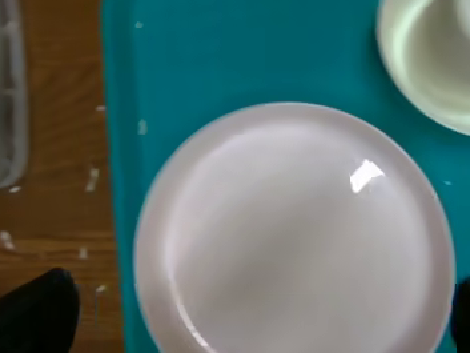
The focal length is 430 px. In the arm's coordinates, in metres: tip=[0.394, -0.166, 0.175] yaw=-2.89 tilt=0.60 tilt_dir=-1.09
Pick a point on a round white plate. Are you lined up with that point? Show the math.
Round white plate: at (296, 252)
Spot straight below the gripper: (308, 233)
Error right in the picture ≈ -0.007 m
Error up in the picture ≈ -0.012 m
Picture right, in the arm's axes = (cos(yaw), sin(yaw)) = (cos(-2.89), sin(-2.89)) = (-0.969, -0.249)
Picture up, in the arm's axes = (-sin(yaw), cos(yaw)) = (0.249, -0.969)
Move = error right × picture right + error up × picture up = -0.007 × (-0.969, -0.249) + (-0.012) × (0.249, -0.969) = (0.004, 0.013) m
Goal = tip + move = (0.394, -0.166) + (0.004, 0.013) = (0.398, -0.153) m
Length of the move = √(0.004² + 0.013²) = 0.014 m
Lined up (within 0.02 m)? 0.014 < 0.02, so yes
